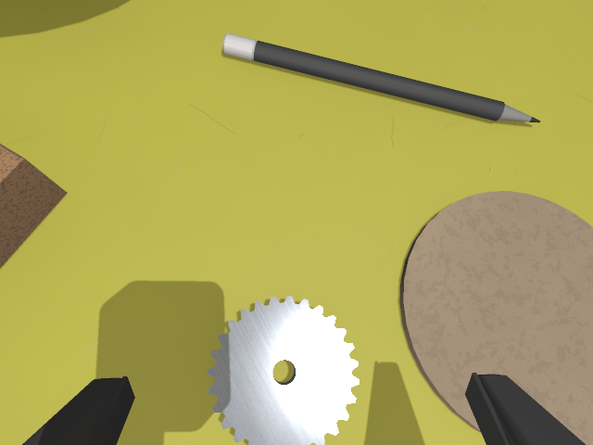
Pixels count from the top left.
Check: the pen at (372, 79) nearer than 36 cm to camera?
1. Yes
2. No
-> 1
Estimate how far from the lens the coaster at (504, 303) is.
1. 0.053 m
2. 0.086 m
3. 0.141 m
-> 3
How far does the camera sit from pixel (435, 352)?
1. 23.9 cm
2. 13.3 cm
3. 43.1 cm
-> 2
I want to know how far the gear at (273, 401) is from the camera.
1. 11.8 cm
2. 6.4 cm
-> 1
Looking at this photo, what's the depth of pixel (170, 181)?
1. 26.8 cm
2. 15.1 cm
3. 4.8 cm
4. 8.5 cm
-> 2
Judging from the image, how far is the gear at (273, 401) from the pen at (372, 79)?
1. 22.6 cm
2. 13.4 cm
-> 2
